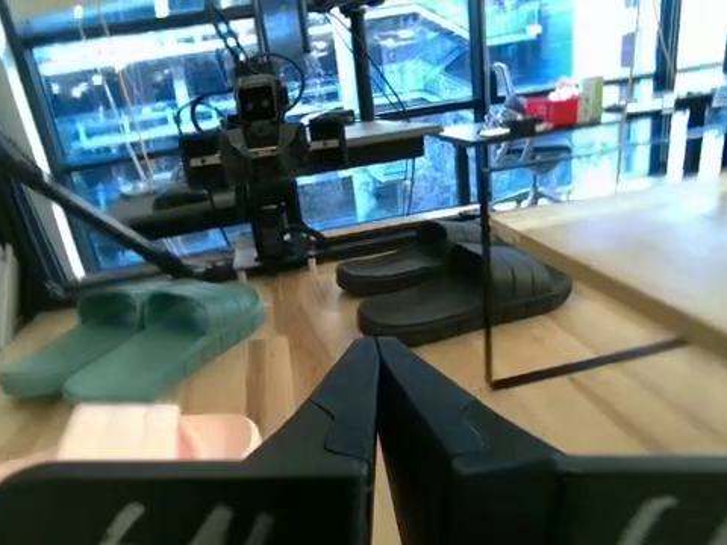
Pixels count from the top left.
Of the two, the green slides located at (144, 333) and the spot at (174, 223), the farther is the spot at (174, 223).
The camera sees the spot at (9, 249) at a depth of 647 millimeters.
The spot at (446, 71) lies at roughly 3393 millimeters from the camera.
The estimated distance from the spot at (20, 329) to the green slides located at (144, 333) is 255 millimeters.
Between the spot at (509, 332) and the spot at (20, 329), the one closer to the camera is the spot at (509, 332).
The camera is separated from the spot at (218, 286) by 578 millimeters.
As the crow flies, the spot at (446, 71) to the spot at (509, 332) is 3257 millimeters.
